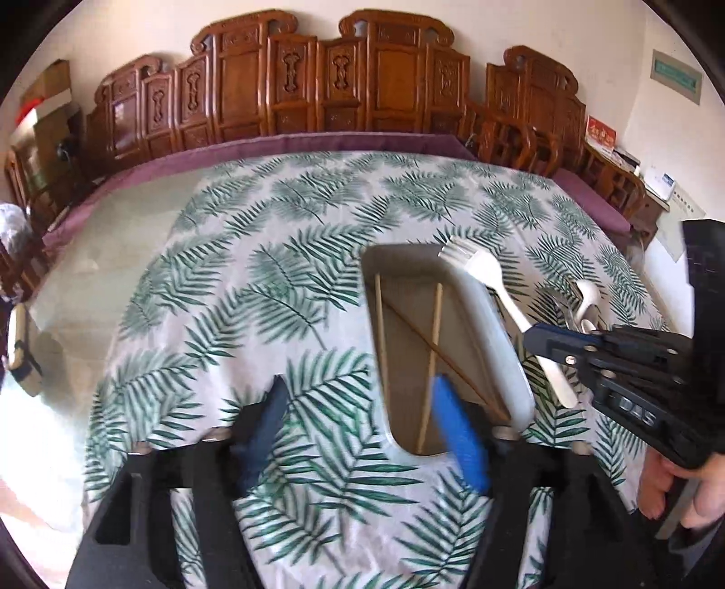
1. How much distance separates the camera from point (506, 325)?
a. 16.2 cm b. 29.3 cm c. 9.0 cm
b. 29.3 cm
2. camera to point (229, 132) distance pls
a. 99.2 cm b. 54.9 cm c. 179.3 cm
a. 99.2 cm
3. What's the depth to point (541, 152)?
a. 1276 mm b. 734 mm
b. 734 mm
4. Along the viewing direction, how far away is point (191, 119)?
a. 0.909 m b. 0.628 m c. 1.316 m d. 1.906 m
a. 0.909 m
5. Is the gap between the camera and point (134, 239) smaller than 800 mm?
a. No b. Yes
b. Yes
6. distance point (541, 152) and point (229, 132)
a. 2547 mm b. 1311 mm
b. 1311 mm
